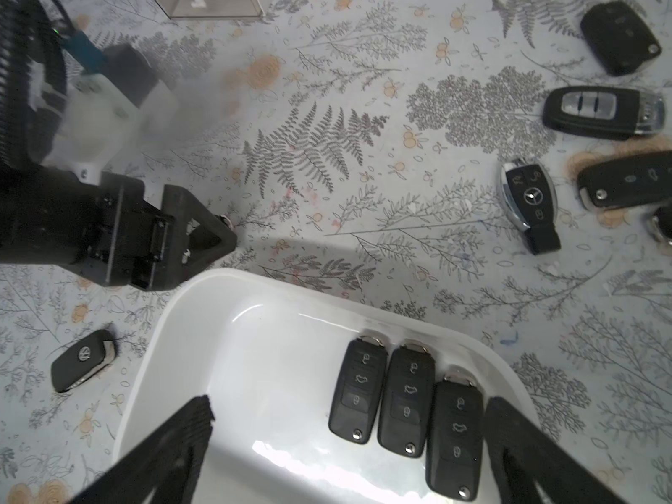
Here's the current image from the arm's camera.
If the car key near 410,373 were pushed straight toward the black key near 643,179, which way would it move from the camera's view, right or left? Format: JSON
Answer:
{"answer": "right"}
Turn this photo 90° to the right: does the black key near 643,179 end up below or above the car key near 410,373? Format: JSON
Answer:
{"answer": "below"}
